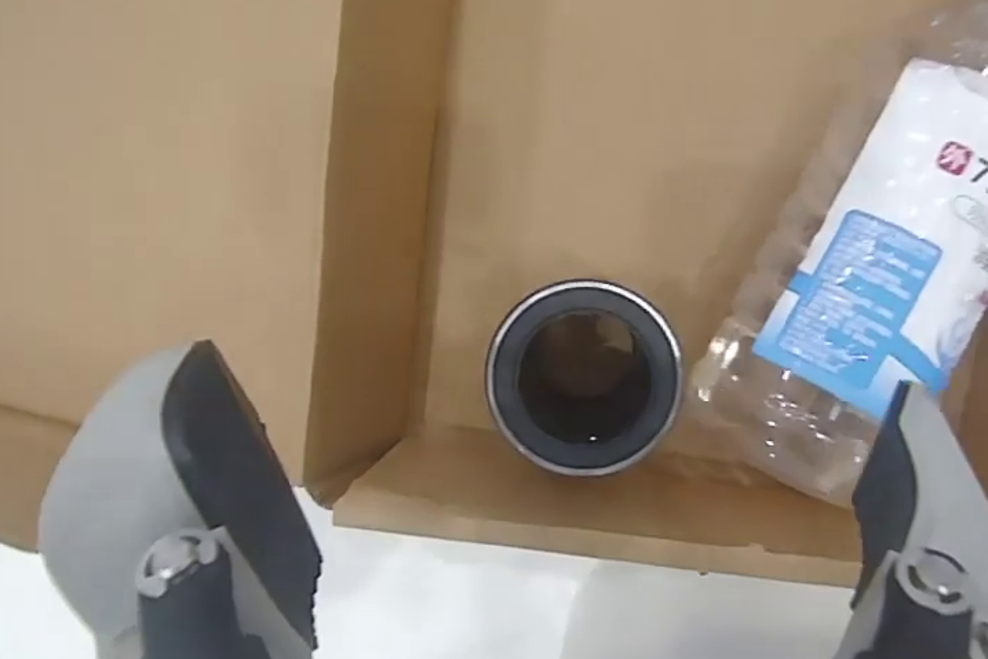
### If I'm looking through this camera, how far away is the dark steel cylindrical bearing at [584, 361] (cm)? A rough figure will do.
23 cm

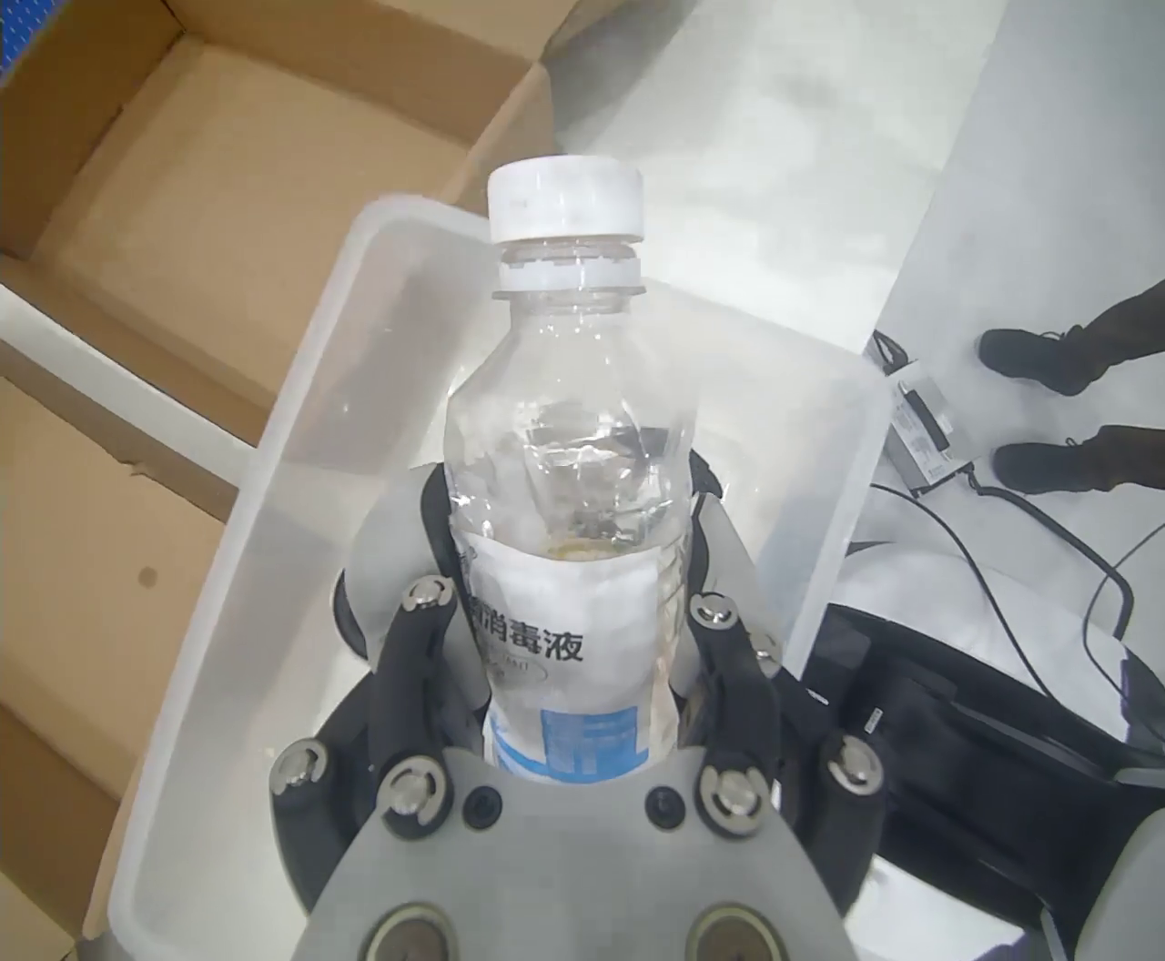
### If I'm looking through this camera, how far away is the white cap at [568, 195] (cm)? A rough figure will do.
8 cm

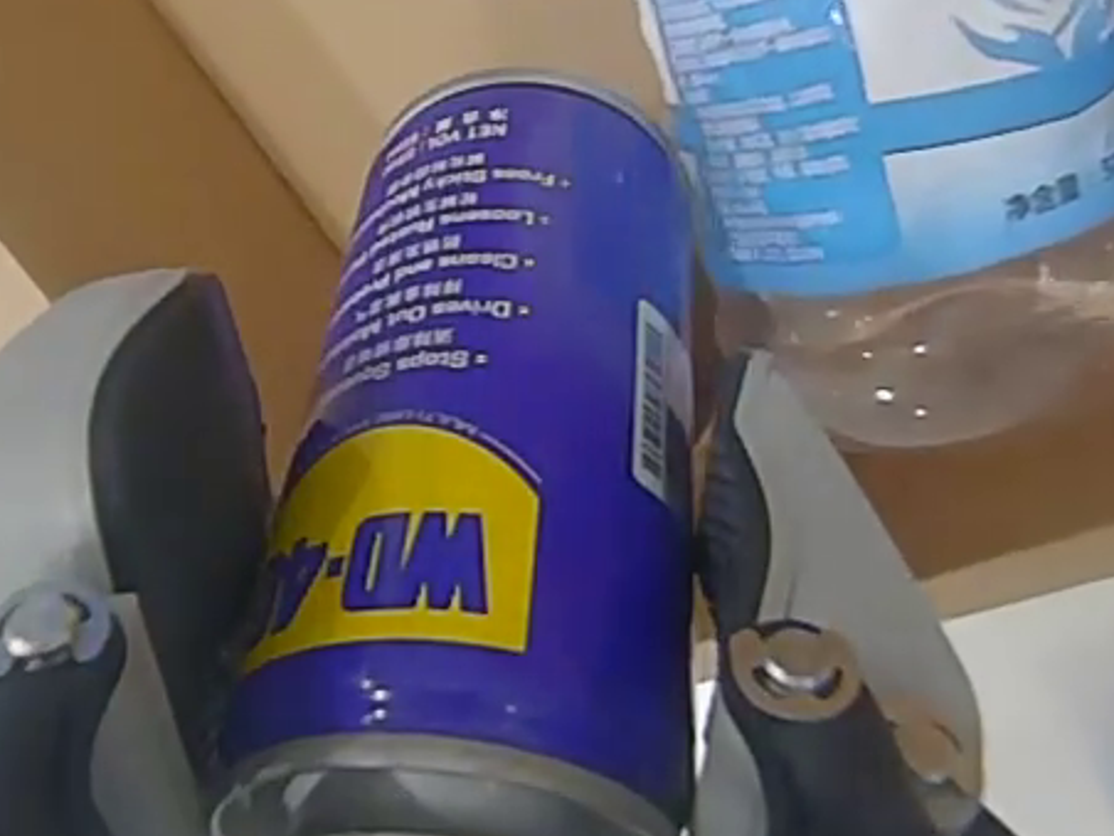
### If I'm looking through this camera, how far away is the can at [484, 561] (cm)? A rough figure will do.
11 cm

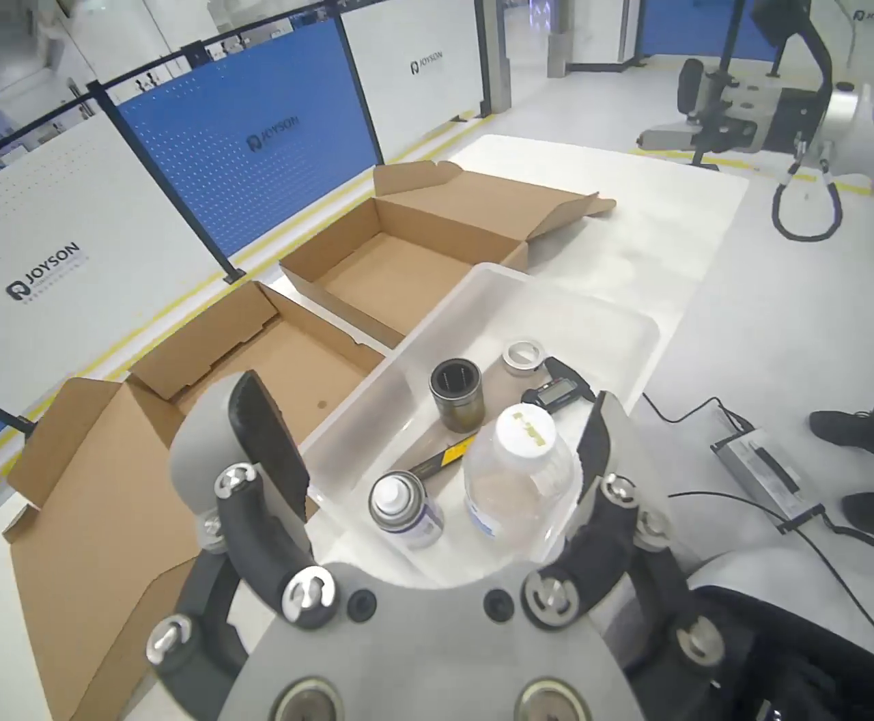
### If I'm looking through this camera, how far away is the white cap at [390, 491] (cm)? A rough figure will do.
22 cm

